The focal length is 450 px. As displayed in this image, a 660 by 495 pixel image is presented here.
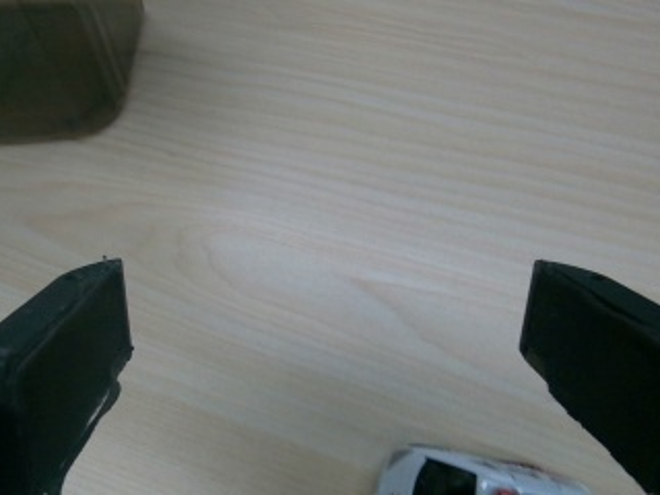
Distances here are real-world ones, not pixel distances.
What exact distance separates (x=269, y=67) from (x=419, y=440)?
0.21 meters

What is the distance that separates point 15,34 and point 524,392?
27.7 cm

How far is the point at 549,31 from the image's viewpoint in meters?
0.28

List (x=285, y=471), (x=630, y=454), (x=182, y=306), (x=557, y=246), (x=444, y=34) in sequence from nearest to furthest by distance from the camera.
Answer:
(x=630, y=454) < (x=285, y=471) < (x=182, y=306) < (x=557, y=246) < (x=444, y=34)

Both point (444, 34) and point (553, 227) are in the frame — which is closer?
point (553, 227)

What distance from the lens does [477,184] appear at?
22.4 cm

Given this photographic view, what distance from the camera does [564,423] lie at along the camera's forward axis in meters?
0.17

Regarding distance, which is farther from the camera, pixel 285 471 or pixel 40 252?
pixel 40 252

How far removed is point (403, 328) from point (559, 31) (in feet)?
0.72

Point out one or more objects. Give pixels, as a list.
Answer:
- small white toy car (479, 475)

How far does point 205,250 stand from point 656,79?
262mm

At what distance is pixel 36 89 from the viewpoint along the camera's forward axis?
8.83 inches

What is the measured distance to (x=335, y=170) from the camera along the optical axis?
22.3 centimetres

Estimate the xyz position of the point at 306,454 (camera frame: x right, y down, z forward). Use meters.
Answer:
(-0.009, 0.075, 0.161)

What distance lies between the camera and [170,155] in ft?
0.73

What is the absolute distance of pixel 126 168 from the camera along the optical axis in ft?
0.71

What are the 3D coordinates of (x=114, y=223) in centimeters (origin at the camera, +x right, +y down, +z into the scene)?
(-10.0, -1.1, 19.9)

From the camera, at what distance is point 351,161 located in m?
0.23
